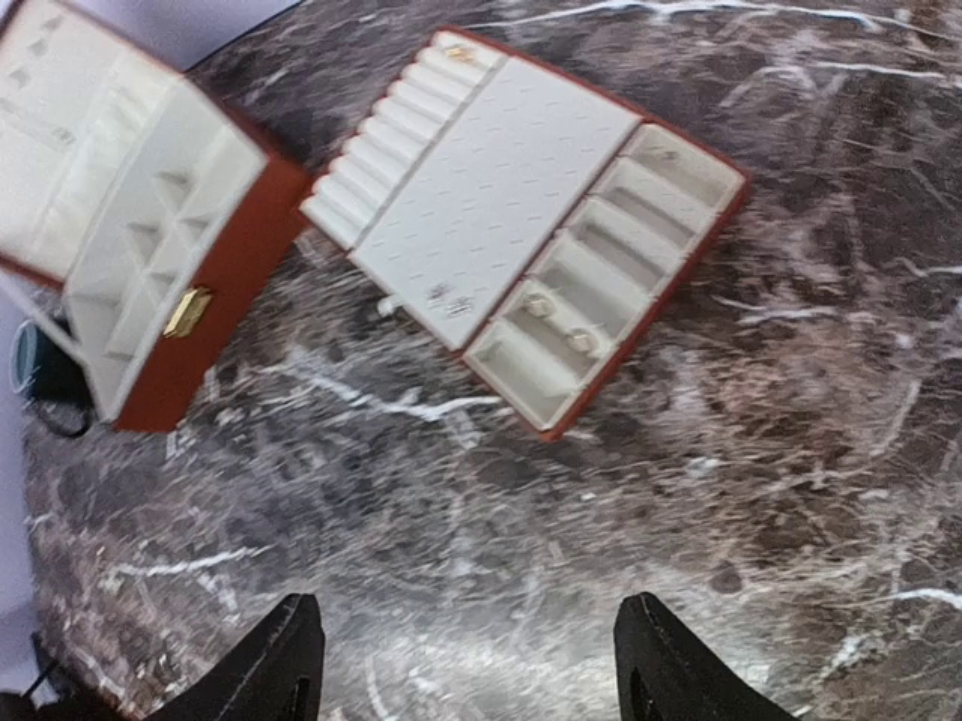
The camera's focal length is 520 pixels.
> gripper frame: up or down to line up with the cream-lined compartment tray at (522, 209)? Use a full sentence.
In the gripper's own frame, pointing straight at the cream-lined compartment tray at (522, 209) requires the gripper to move up.
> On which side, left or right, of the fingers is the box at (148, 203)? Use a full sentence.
Horizontally, the box at (148, 203) is offset from the gripper to the left.
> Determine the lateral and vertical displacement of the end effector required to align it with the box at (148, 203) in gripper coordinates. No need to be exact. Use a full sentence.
The alignment correction needed for the box at (148, 203) in the end effector's frame is 28cm left and 5cm up.
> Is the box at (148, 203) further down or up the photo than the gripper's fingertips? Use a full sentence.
In the photo, the box at (148, 203) appears further up.
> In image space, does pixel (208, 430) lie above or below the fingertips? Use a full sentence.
In the image, pixel (208, 430) is above the fingertips.
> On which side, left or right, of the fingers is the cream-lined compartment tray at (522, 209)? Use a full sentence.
Horizontally, the cream-lined compartment tray at (522, 209) is offset from the gripper to the right.
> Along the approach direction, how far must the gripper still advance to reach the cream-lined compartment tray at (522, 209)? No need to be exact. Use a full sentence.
Measured along the approach axis, the fingertips are short of the cream-lined compartment tray at (522, 209) by 19cm.
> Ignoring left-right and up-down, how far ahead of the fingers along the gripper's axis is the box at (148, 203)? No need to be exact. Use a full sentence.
The forward distance from the fingertips along the tool axis to the box at (148, 203) is 34cm.
